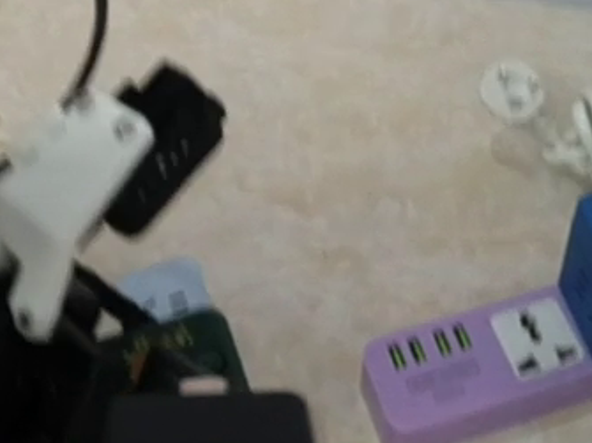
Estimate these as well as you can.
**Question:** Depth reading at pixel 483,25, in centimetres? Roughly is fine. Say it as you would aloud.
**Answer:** Fifty-eight centimetres.

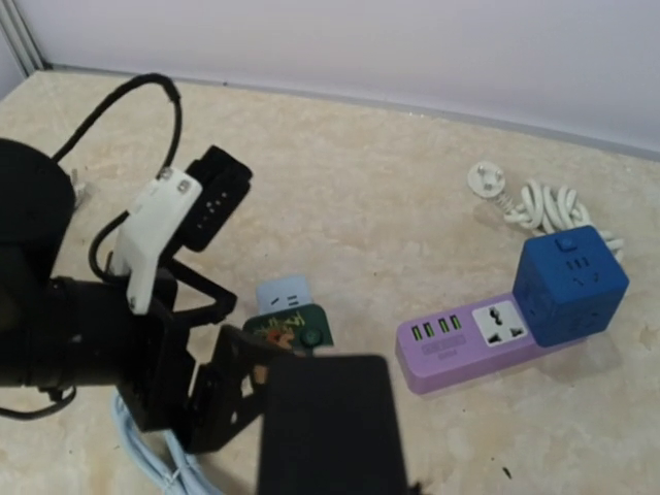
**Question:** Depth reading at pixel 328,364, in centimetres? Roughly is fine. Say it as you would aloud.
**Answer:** Ten centimetres.

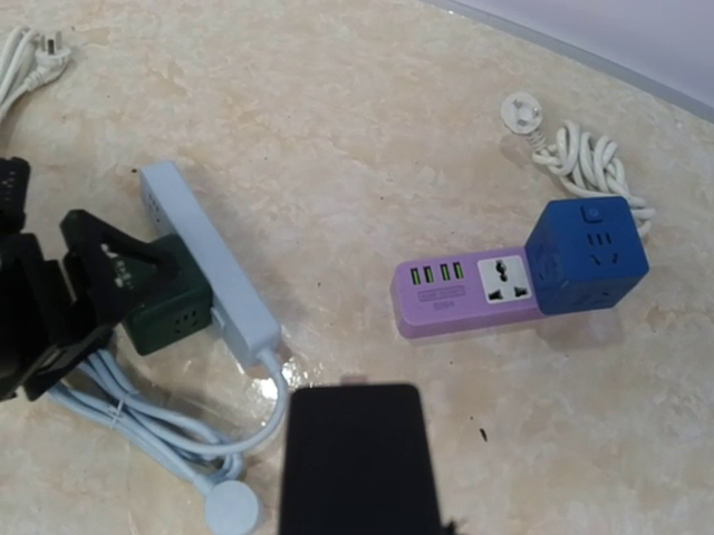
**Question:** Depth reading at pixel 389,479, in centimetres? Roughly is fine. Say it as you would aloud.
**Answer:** Nine centimetres.

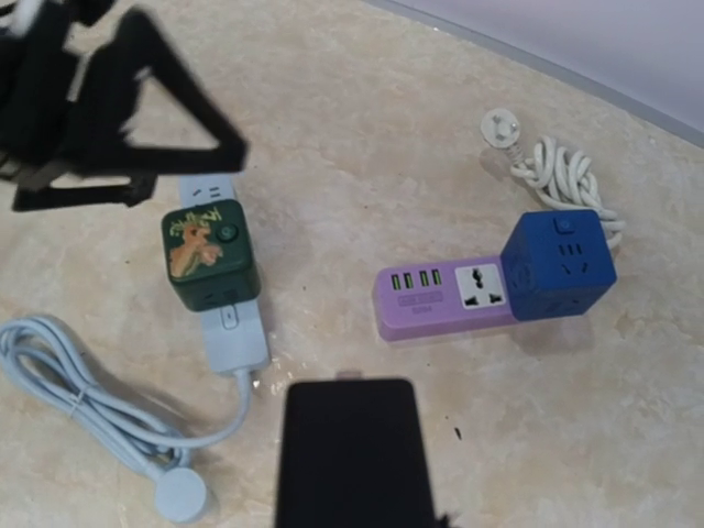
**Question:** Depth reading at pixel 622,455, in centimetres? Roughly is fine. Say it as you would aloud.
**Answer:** Thirty-nine centimetres.

